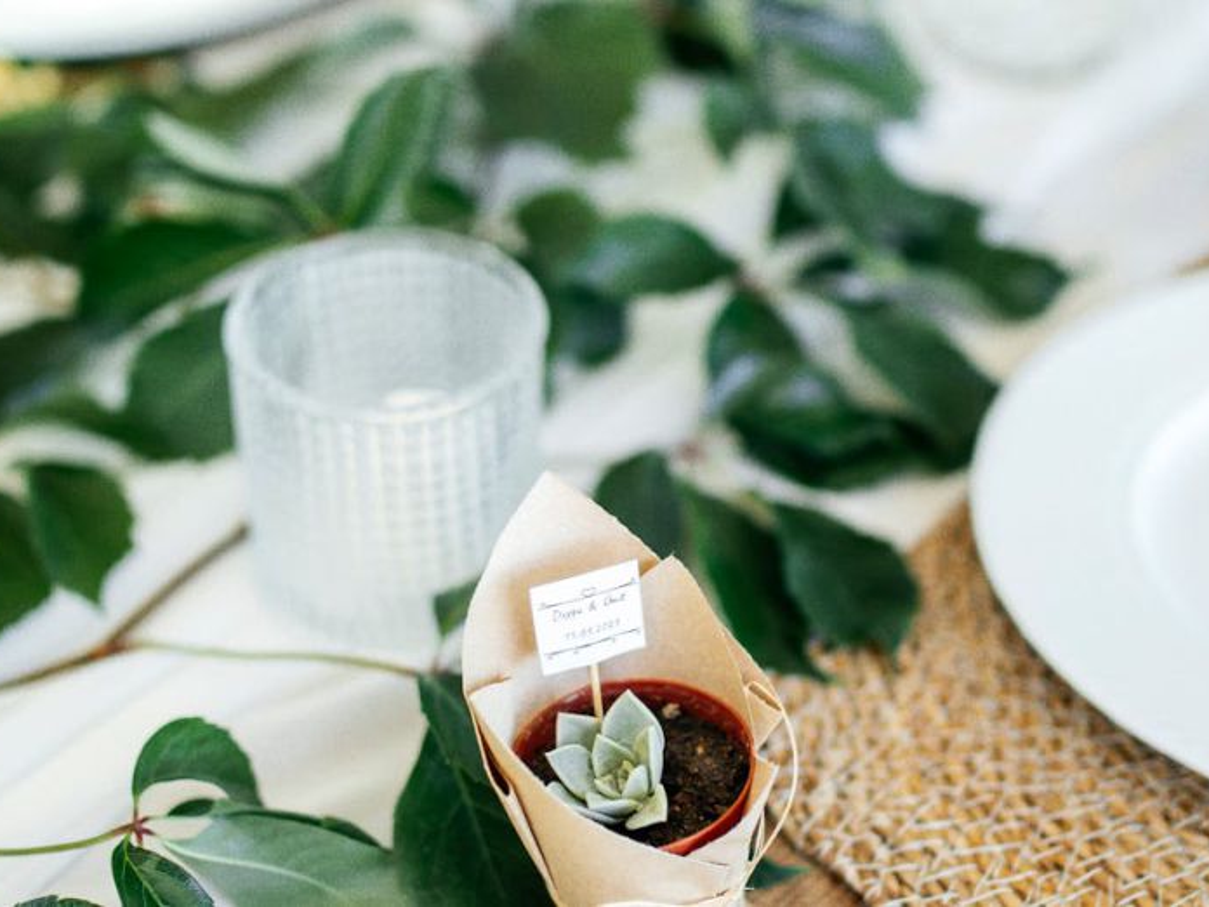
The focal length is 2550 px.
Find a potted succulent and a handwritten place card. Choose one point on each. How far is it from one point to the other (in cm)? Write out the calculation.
Potted succulent: pixel (643, 761), depth ≈ 52.3 cm
Handwritten place card: pixel (587, 617), depth ≈ 53.1 cm
Offset in the image plane ≈ 3.1 cm
Depth offset = 53.1 - 52.3 = 0.8 cm
Straight-line distance = √(offset in the image plane² + depth offset²) = √(3.1² + 0.8²) = 3.2 cm
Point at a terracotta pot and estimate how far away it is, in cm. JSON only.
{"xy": [654, 701], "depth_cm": 54.9}
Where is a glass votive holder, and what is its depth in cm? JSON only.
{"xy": [384, 424], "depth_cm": 59.4}
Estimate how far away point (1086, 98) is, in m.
0.862
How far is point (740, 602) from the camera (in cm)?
62.8
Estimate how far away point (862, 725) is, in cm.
61.6
